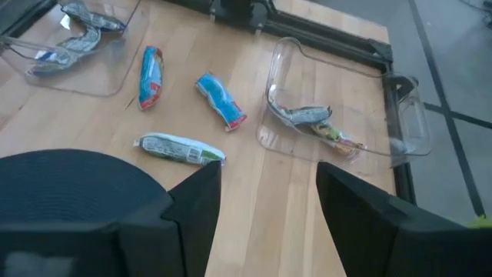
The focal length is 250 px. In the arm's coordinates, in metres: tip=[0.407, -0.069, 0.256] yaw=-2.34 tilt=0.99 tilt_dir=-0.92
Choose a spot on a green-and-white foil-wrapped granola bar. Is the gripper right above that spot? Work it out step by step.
Green-and-white foil-wrapped granola bar: at (177, 148)
Spot straight below the gripper: (209, 267)
Error right in the image ~ -0.061 m
Error up in the image ~ 0.150 m
Image right, in the arm's axes = (cos(yaw), sin(yaw)) = (cos(-2.34), sin(-2.34)) = (-0.696, -0.718)
Image up, in the arm's axes = (-sin(yaw), cos(yaw)) = (0.718, -0.696)
Move = error right * image right + error up * image up = -0.061 * (-0.696, -0.718) + 0.150 * (0.718, -0.696) = (0.150, -0.061) m
New position = tip + move = (0.407, -0.069) + (0.150, -0.061) = (0.557, -0.130) m
Length of the move = sqrt(0.150**2 + (-0.061)**2) = 0.162 m
Lined up (within 0.02 m)? 0.162 >= 0.02, so no
